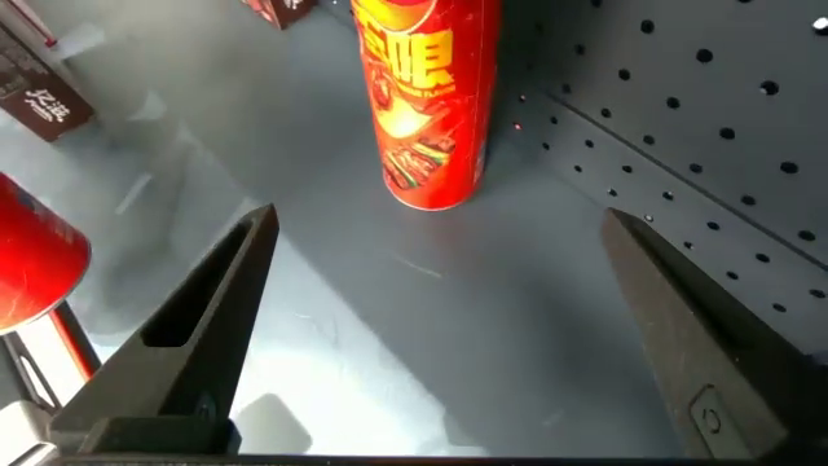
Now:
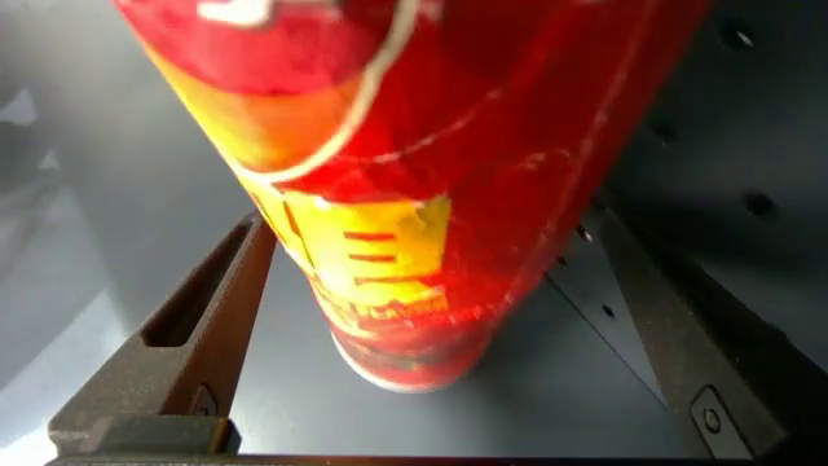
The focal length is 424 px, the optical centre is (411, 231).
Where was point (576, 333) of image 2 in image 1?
[539, 168]
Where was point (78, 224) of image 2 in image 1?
[212, 160]
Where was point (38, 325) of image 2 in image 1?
[207, 218]
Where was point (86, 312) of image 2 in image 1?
[234, 207]
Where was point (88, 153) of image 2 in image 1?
[204, 118]
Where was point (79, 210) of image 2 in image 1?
[210, 152]
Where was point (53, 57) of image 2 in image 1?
[159, 63]
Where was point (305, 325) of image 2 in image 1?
[374, 191]
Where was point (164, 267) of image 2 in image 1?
[276, 174]
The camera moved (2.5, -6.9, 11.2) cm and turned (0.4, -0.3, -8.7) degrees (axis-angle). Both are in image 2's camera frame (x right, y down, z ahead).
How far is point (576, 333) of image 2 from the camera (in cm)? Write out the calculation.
Match in image 1: (539, 168)
Lens distortion: small
Without the rotation = (539, 168) rotated by (-0.4, 0.3, 8.7) degrees = (549, 191)
Parallax in y = 191 - 333 = -142 px
Pixels from centre = 191 - 231 = -40 px
Depth = (focal length · move down - pixels from centre · move ahead) / parallax = (424 · (-6.9) - (-40) · 11.2) / (-142) = (-2925.6 - (-448)) / (-142) = -2477.6 / (-142) = 17.4 cm
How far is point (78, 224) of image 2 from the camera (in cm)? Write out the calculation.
Match in image 1: (212, 160)
Lens distortion: small
Without the rotation = (212, 160) rotated by (-0.4, 0.3, 8.7) degrees = (228, 134)
Parallax in x = 228 - 78 = 150 px
Pixels from centre = 228 - 411 = -183 px
Depth = (focal length · move right - pixels from centre · move ahead) / parallax = (424 · 2.5 - (-183) · 11.2) / 150 = (1060 - (-2049.6)) / 150 = 3109.6 / 150 = 20.7 cm
